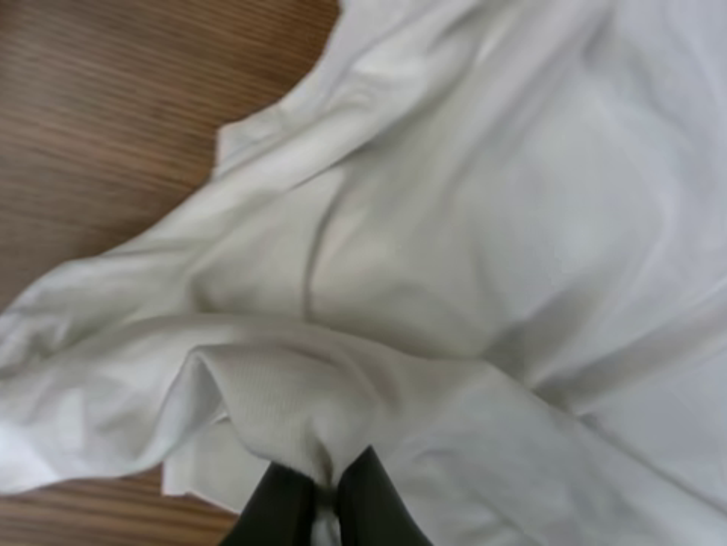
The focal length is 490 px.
Question: How much distance separates the camera from the shirt at [482, 228] in cm?
Answer: Around 21.3 centimetres

Question: At what distance from the camera does pixel [486, 90] appear in cm?
Answer: Around 19.7 centimetres

Question: Is pixel [152, 478] less than 41 centimetres from the camera? Answer yes or no.
Answer: Yes

Question: how far is the shirt at [482, 228] from pixel [486, 90] in real life
Use cm.
Answer: Around 5.5 centimetres

Question: Depth estimate for pixel [127, 343], please. Use cm.
Answer: Around 17.5 centimetres

Question: Out of pixel [655, 343] and pixel [562, 126], which is closer in?
Answer: Pixel [562, 126]

